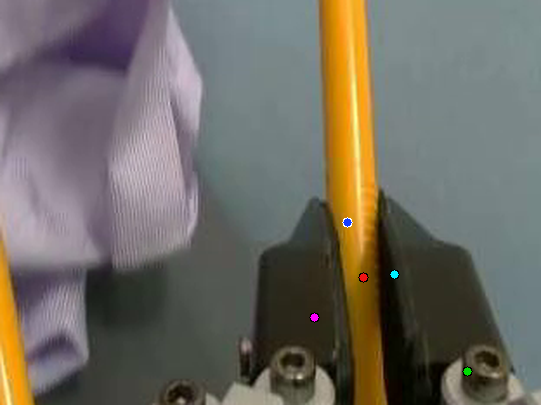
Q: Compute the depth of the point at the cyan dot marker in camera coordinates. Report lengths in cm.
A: approx. 10.9 centimetres
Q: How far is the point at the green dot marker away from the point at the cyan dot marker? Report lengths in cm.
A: approx. 2.5 centimetres
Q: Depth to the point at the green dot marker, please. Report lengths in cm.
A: approx. 8.6 centimetres
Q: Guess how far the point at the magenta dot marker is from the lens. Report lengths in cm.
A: approx. 9.9 centimetres
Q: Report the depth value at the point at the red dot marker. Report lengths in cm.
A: approx. 12.2 centimetres
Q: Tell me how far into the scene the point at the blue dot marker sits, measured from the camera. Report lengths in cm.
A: approx. 12.5 centimetres
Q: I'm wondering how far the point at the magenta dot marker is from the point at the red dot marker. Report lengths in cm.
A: approx. 2.6 centimetres
